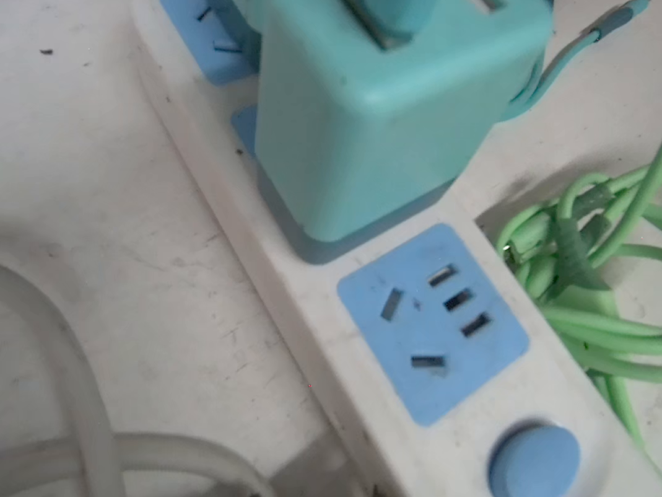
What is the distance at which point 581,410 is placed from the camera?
89 millimetres

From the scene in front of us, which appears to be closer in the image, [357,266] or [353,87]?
[353,87]

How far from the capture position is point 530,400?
8.8 centimetres

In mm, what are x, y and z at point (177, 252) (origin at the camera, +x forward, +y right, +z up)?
(118, -44, -1)

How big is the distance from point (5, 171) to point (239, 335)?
0.269 feet

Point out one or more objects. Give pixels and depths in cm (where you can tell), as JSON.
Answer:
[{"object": "light green cable", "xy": [558, 247]}, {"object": "thick white cord", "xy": [173, 448]}, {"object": "turquoise cube chargers", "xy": [385, 117], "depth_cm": 6.5}, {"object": "round blue button", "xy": [534, 465], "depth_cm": 8.0}]

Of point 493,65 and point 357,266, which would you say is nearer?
point 493,65

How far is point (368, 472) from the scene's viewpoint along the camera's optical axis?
0.292ft

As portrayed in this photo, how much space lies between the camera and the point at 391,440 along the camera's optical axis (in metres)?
0.080

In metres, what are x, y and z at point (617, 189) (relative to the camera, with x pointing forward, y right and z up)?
(0.141, 0.092, 0.017)

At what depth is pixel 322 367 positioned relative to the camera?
0.090 m

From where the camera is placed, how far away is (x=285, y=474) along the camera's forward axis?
9.8 cm

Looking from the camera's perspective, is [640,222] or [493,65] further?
[640,222]

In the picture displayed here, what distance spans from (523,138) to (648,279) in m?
0.062

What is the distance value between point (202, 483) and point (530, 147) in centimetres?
15.1

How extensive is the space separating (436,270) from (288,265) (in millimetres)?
34

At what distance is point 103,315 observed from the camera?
10.7 cm

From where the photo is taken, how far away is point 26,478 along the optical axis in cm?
8.8
